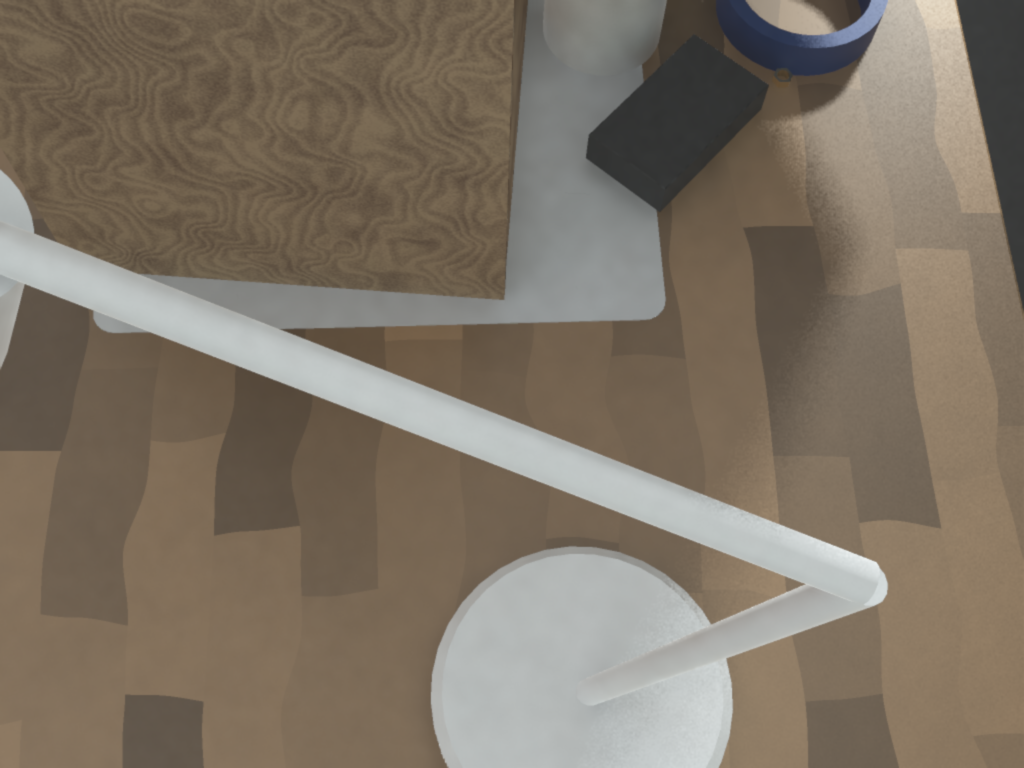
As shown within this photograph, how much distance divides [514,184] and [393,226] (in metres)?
0.11

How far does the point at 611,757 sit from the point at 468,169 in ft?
0.85

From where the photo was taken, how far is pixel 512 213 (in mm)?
670

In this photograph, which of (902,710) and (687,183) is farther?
(687,183)

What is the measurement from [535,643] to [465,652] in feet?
0.10

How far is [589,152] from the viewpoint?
0.68 metres

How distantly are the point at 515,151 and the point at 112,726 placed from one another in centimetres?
35.4

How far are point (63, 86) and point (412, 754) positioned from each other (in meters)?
0.32

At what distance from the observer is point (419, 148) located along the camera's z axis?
0.53m

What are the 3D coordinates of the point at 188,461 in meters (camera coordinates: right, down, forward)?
(-0.157, 0.038, 0.609)

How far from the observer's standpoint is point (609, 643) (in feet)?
1.83

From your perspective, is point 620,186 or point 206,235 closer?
point 206,235

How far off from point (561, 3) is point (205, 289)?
0.24 metres

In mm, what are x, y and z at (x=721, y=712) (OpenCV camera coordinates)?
(91, 143, 547)

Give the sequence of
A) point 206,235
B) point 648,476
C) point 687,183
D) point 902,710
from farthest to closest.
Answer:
point 687,183, point 206,235, point 902,710, point 648,476

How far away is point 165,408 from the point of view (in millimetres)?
620

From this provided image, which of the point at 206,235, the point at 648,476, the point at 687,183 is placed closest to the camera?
the point at 648,476

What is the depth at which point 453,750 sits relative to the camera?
538 millimetres

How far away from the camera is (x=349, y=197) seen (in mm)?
570

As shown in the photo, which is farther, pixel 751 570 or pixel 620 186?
pixel 620 186

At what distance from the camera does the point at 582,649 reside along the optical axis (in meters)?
0.56

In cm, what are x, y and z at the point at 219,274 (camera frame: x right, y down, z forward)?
(-15.0, -5.6, 64.5)

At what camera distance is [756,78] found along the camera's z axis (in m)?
0.68
